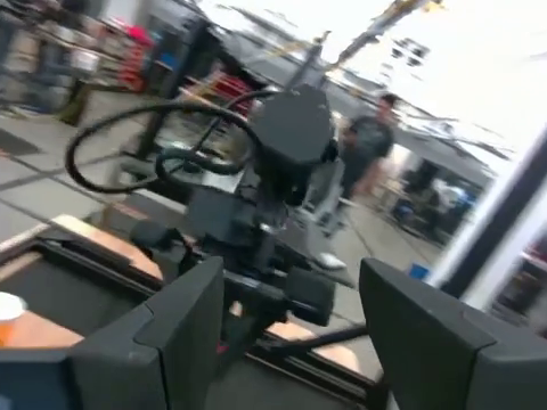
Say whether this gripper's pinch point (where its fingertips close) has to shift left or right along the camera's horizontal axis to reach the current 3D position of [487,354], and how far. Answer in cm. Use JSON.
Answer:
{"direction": "right", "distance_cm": 2.7}

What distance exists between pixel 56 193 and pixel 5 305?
100.15 inches

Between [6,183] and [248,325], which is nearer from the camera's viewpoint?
[248,325]

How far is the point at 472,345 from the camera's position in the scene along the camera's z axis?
6.0 centimetres

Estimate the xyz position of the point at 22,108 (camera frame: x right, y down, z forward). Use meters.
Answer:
(-2.529, -0.970, 3.599)

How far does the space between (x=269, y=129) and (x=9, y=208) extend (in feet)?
8.12

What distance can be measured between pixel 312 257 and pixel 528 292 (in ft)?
15.36

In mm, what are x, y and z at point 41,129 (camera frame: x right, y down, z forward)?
(-2245, -734, 3472)

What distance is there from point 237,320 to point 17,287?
1.492ft

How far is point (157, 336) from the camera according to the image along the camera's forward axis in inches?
2.40

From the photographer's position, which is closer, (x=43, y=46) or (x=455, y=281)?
(x=455, y=281)

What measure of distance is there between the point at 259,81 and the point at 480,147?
4.46 metres

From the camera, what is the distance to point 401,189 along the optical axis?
5304 millimetres

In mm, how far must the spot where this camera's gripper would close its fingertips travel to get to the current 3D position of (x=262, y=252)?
202

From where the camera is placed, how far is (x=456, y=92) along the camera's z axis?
4.62 metres

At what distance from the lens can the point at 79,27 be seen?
383.0 cm

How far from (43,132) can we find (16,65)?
830 millimetres

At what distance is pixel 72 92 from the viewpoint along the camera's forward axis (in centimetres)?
388.8

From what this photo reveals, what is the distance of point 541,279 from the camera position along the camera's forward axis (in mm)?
4521

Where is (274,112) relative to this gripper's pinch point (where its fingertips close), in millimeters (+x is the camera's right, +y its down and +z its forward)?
(-6, -93, 180)

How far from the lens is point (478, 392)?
0.190ft

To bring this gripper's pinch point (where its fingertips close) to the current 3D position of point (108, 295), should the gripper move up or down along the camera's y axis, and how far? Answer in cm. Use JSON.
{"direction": "down", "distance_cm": 14.3}

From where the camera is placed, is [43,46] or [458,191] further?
[458,191]

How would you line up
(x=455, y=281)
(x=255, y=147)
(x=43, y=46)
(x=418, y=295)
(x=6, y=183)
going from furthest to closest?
1. (x=43, y=46)
2. (x=6, y=183)
3. (x=455, y=281)
4. (x=255, y=147)
5. (x=418, y=295)

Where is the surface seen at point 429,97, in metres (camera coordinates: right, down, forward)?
(1.945, -1.351, 4.700)

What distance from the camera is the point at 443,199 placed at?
5.14 m

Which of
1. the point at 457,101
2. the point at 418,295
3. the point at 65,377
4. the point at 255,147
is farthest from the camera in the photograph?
the point at 457,101
